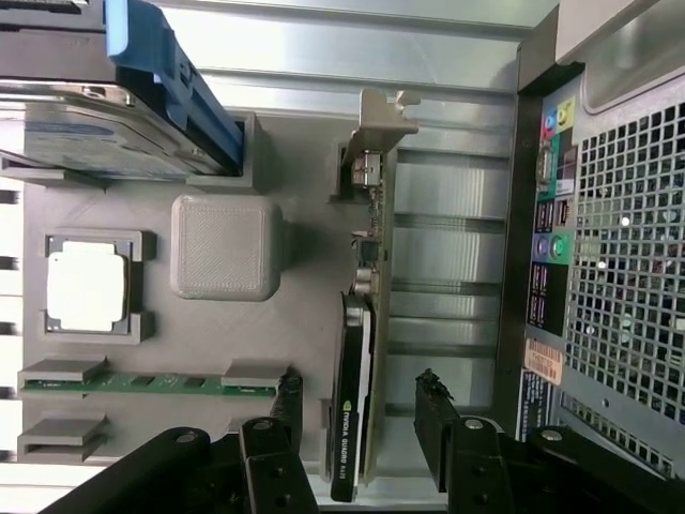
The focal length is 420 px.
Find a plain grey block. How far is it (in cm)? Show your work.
Pixel: (228, 246)
Endpoints: (170, 247), (280, 247)
Size in pixels = 280 - 170 = 110 px
Real size: about 2.9 cm
Distance from the camera = focal length * real size / size in pixels = 420 * 2.9 / 110 = 11.1 cm
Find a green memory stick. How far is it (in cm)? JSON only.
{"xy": [150, 379], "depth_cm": 24.0}
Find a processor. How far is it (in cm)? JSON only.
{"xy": [89, 284], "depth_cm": 23.3}
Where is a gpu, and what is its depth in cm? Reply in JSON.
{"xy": [352, 353], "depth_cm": 18.0}
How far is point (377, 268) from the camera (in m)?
0.179
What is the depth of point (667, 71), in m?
0.155
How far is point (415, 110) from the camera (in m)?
0.258
